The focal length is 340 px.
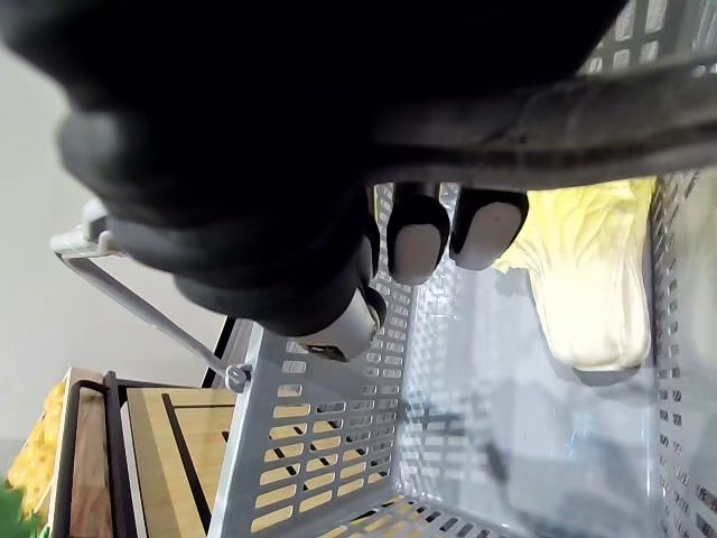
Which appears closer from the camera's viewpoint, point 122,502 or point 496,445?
point 496,445

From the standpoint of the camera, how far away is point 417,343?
1.064 ft

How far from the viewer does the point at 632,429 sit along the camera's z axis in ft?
0.69

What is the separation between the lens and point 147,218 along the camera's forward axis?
52 millimetres

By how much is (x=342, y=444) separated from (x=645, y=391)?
7.89 inches

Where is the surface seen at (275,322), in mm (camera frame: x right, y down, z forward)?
(-18, 9, 82)

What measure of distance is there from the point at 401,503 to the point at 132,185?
0.30 meters

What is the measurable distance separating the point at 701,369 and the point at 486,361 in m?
0.15

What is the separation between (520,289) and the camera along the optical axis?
265 mm

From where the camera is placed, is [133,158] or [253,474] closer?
[133,158]

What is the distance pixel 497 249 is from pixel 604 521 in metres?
0.21

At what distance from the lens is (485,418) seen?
276 mm

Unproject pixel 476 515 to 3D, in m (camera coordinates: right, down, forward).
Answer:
(0.095, 0.174, 0.254)

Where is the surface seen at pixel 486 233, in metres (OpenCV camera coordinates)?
(0.040, -0.015, 0.100)

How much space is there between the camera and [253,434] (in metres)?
0.19

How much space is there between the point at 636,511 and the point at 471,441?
10.8cm

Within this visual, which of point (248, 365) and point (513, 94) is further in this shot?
point (248, 365)

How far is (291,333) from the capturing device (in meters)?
0.09

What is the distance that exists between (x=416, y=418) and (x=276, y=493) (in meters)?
0.14

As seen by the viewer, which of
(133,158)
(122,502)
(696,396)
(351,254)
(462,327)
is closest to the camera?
(133,158)

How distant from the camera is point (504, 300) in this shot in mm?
275

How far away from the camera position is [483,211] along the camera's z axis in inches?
3.62

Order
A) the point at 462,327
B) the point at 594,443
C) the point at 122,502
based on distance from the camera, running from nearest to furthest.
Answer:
the point at 594,443
the point at 462,327
the point at 122,502
